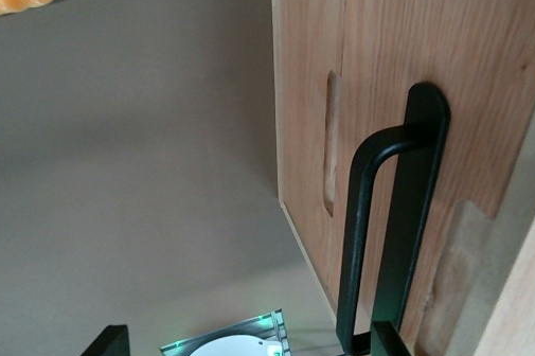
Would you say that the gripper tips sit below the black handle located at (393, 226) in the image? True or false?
true
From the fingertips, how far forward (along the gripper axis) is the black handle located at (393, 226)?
about 0.066m
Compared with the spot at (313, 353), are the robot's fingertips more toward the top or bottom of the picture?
top
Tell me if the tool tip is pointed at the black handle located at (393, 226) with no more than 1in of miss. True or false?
false
